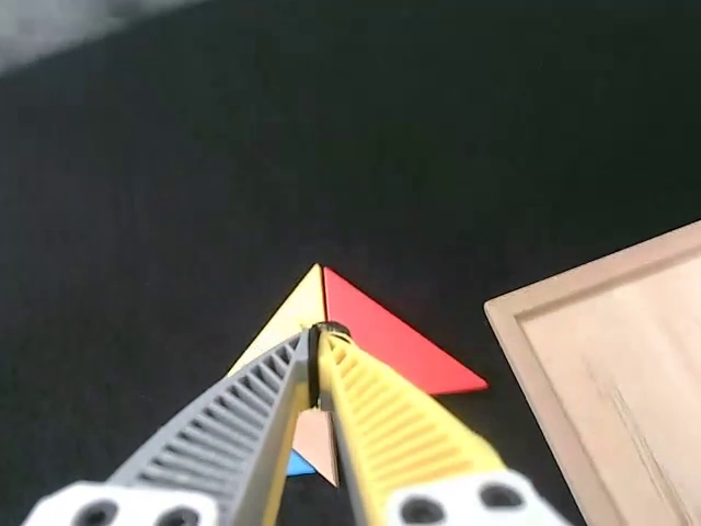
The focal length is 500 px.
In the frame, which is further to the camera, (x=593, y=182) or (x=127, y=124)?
(x=127, y=124)

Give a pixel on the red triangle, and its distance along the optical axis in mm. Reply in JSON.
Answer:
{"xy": [389, 345], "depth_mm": 224}

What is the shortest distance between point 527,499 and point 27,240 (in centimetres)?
30.6

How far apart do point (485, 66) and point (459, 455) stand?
0.232 m

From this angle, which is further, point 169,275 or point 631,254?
point 169,275

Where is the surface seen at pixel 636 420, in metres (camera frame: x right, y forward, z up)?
(0.118, 0.198, -0.065)

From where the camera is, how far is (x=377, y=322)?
22.9 cm

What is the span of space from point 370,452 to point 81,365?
0.220 meters

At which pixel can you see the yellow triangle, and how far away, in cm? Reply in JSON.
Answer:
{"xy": [287, 318], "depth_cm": 24.2}

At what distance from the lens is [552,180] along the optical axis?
237 mm

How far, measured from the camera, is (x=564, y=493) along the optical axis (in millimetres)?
197

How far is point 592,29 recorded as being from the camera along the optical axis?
0.852 ft

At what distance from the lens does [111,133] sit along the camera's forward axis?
30.6 cm

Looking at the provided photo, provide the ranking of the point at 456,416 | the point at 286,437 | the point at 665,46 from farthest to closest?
the point at 665,46 → the point at 456,416 → the point at 286,437

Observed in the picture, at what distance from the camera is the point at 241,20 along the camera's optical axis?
1.023 ft

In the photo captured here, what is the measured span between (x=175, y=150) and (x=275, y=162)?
63mm

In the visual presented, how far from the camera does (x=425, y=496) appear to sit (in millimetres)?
73

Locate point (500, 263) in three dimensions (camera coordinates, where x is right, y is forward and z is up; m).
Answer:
(0.075, 0.231, -0.003)

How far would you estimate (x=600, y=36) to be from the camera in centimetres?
25.7
